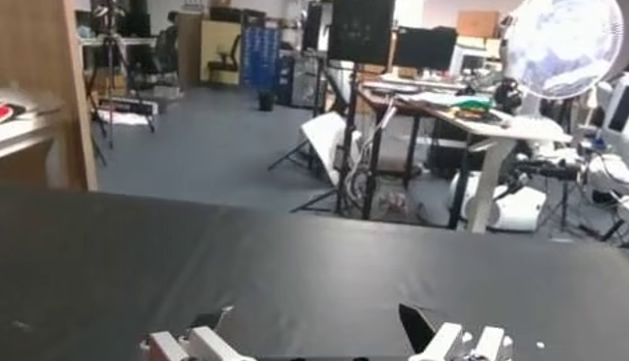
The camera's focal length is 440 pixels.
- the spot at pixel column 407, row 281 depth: 48 cm
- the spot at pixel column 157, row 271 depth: 45 cm
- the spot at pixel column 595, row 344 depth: 41 cm
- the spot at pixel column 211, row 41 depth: 730 cm
